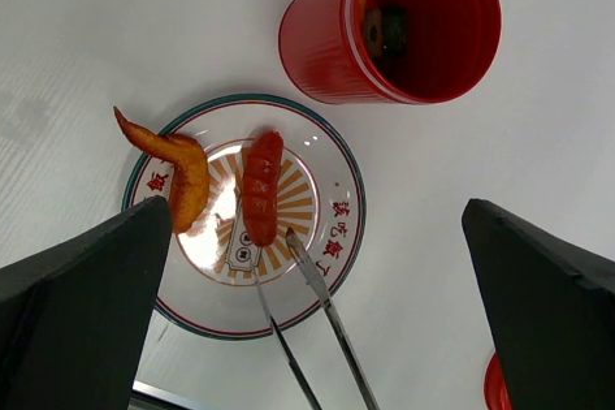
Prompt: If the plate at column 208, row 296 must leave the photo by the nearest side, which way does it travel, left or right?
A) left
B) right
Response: A

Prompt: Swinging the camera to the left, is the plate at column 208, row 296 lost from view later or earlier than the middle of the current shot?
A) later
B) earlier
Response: A

